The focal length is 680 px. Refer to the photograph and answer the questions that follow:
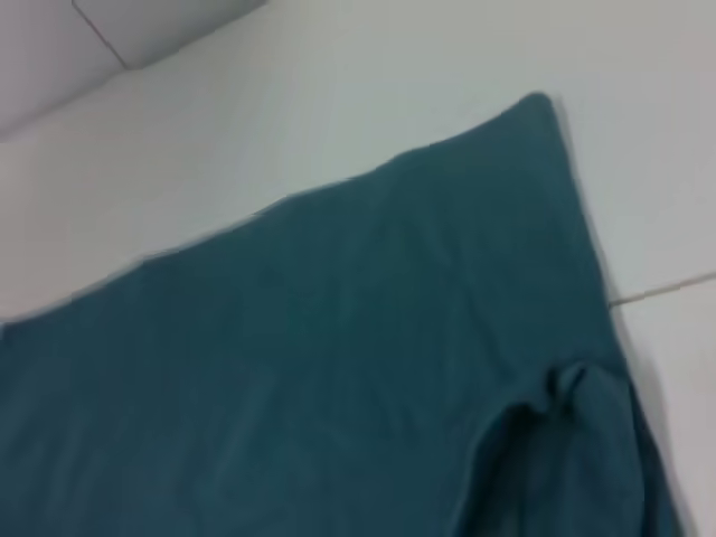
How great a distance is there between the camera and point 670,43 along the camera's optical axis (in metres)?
0.440

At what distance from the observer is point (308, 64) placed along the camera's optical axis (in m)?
0.668

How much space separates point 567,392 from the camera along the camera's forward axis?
0.319 m

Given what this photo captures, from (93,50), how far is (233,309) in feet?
1.819

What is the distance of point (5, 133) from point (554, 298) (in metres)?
0.902

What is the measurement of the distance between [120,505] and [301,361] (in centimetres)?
14.3

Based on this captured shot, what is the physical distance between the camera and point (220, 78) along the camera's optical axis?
746 mm

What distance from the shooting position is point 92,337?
0.556 metres

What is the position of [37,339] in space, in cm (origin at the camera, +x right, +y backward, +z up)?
(-28.6, -59.7, -6.0)

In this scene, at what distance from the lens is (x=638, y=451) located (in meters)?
0.290

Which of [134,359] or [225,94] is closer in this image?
[134,359]

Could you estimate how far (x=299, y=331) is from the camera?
1.442ft

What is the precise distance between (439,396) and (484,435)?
0.039 metres

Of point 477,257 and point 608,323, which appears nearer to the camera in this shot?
point 608,323

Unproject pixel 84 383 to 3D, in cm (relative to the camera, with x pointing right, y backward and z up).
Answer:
(-21.5, -52.3, -8.6)

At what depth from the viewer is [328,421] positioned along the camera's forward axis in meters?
0.382

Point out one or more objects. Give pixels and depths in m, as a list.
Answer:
- shirt (313, 382): 0.406 m
- table (336, 101): 0.599 m

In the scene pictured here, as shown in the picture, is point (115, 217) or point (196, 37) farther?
point (196, 37)
